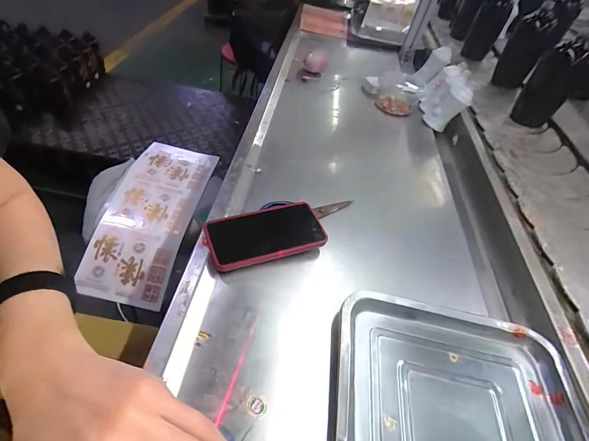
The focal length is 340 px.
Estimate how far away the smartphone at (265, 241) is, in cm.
49.1
